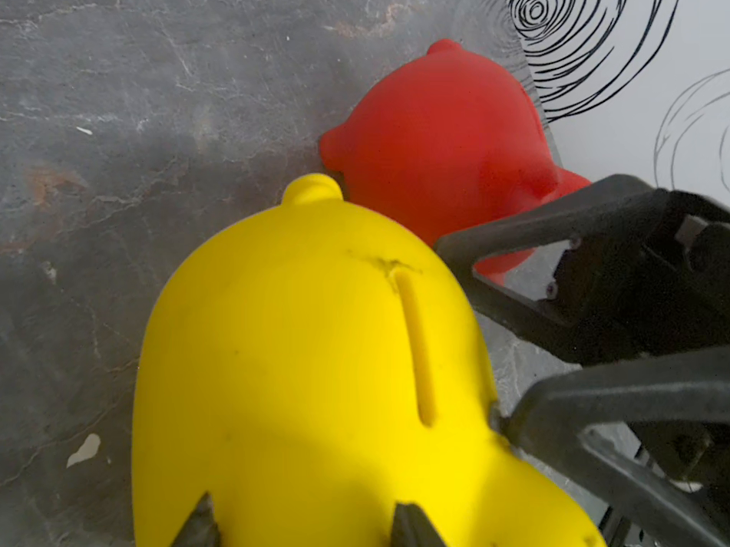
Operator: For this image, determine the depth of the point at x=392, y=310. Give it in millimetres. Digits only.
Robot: 116
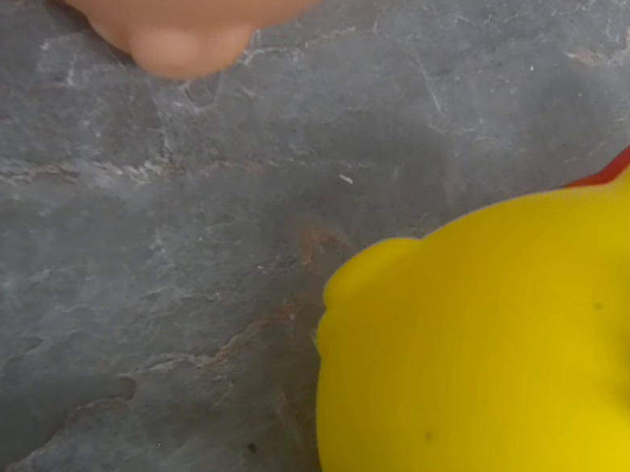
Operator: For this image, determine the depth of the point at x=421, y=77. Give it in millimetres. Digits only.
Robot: 219
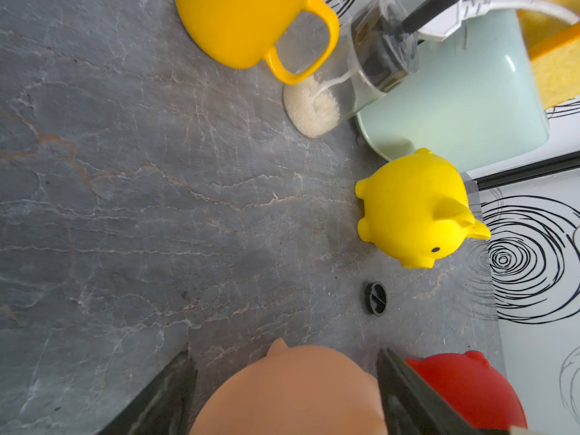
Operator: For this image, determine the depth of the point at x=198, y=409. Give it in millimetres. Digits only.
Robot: 152
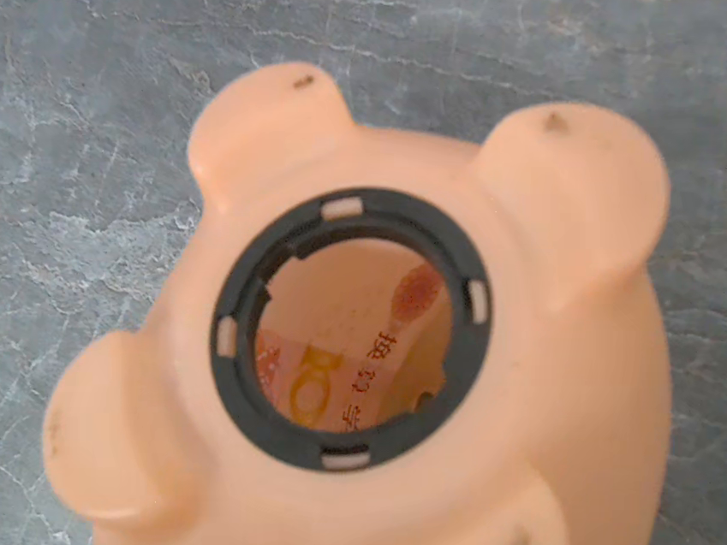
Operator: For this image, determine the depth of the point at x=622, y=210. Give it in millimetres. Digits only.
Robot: 81
